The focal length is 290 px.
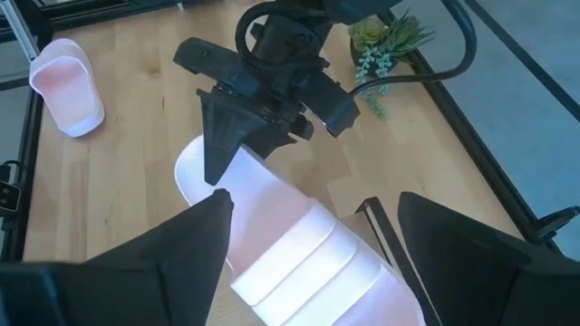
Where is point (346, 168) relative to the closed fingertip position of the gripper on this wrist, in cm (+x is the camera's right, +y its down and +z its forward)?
(8.3, -0.7, 36.5)

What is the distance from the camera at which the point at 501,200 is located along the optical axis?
1.413 ft

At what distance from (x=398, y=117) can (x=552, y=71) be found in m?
1.681

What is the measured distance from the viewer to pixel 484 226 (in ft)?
0.246

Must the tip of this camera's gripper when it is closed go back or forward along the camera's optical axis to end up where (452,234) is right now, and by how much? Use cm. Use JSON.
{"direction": "back", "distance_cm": 3.4}

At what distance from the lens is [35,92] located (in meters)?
0.585

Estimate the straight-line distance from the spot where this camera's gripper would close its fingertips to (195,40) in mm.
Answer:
159

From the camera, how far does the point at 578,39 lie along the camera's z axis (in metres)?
1.670

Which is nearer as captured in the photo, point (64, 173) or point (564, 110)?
point (64, 173)

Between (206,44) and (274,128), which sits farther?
(274,128)

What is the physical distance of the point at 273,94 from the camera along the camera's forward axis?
248 millimetres

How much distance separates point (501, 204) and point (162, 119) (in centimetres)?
57.9

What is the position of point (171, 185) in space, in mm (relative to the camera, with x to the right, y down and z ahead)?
(-191, 39, 478)

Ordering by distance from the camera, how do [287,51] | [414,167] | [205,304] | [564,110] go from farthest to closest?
[564,110] > [414,167] > [287,51] > [205,304]

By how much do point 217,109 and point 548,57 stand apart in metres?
2.120

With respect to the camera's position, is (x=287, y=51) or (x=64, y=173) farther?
(x=64, y=173)

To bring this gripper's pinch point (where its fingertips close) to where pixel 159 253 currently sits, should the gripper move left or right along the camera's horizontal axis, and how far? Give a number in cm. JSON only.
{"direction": "left", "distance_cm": 3.9}

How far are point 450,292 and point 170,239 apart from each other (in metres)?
0.073

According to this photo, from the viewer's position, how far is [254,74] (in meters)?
0.214

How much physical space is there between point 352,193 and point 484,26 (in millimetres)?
1902

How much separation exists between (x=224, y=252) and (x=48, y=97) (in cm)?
64.3

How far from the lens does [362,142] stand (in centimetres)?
49.6

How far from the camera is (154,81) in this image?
588 millimetres

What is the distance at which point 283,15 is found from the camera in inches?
9.70

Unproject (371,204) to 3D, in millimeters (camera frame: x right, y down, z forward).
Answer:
(80, 42, 286)

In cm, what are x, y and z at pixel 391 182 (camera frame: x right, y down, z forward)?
(16.0, 3.3, 45.9)

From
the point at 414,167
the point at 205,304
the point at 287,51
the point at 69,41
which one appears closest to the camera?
the point at 205,304
